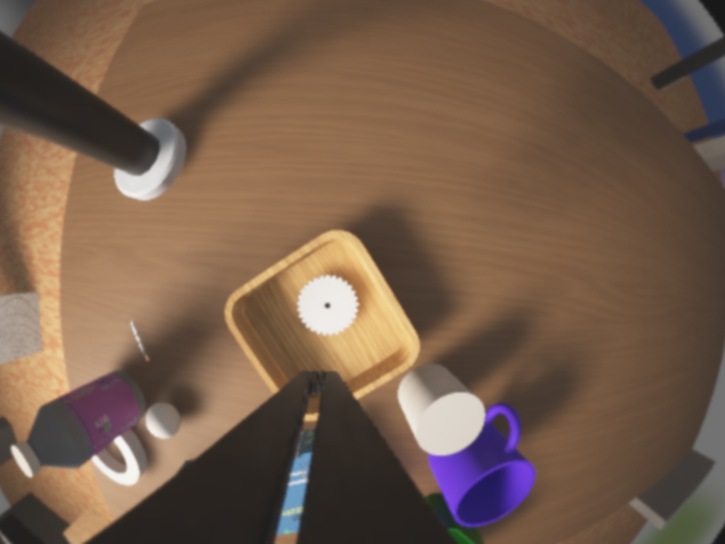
Let me know whether the cylinder seen at <440, 410> is farther from the camera than 100 mm. (yes/no)
Answer:
yes
How far is the bottle seen at <81, 423> from where the picture was taken?
Answer:
approximately 133 mm
Estimate the distance from the camera to the tray seen at <301, 346>.
Answer:
approximately 246 mm
Estimate the distance from the camera to the spot at <182, 29>.
Answer:
approximately 229 mm
Estimate how far from the lens the spot at <128, 506> is.
Answer:
approximately 227 mm
Between the mug seen at <479, 462> and the spot at <437, 353>, how much farther out is the latter?
Answer:
approximately 67 mm
Tell me the distance from the viewpoint to the gear seen at <324, 314>.
Answer:
approximately 238 mm
